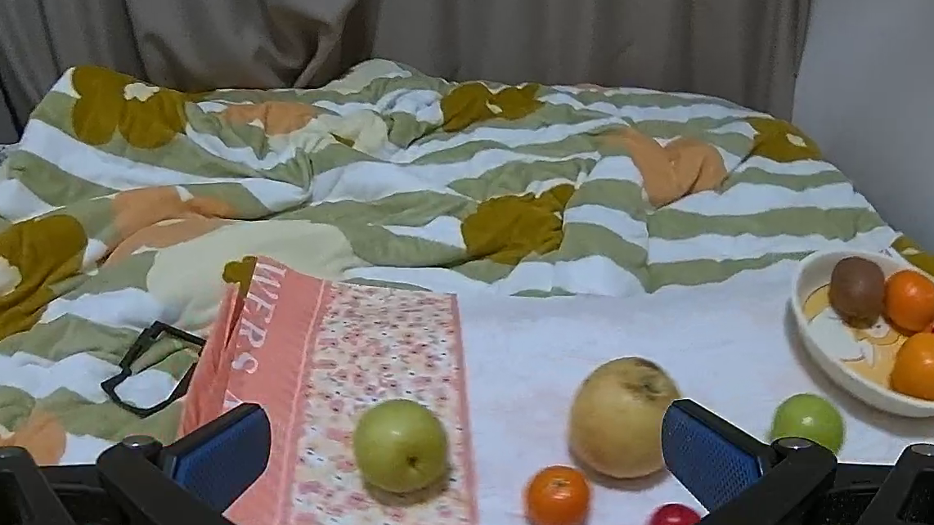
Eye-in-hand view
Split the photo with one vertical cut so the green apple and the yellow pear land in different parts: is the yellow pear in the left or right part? Right
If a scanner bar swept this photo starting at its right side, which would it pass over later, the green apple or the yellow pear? The green apple
